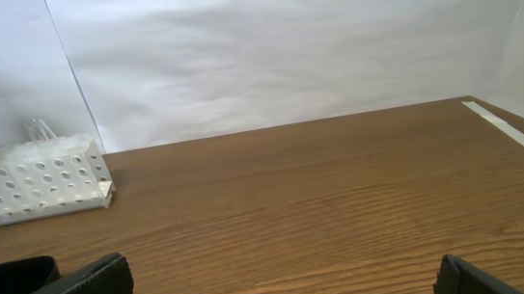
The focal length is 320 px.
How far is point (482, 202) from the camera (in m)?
0.393
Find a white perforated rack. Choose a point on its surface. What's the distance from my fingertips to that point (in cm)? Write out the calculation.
Where the fingertips would meet: pixel (283, 273), depth ≈ 9.9 cm
White perforated rack: pixel (42, 178), depth ≈ 41.9 cm
Ahead = object depth − fingertip depth = 41.9 − 9.9 = 32.0 cm
Right of the fingertips ≈ -32.0 cm
Down from the fingertips ≈ -2.7 cm
Distance = √(ahead² + right² + down²) = √(32.0² + (-32.0)² + (-2.7)²) = 45.3 cm
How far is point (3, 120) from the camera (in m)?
0.538
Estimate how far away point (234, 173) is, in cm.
50.3
